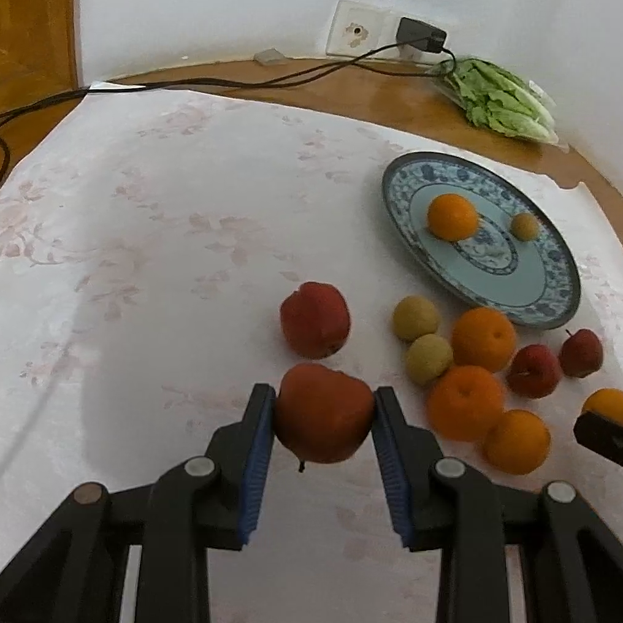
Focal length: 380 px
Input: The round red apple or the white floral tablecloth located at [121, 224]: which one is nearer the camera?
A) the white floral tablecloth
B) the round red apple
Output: B
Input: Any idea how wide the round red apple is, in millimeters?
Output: 29 mm.
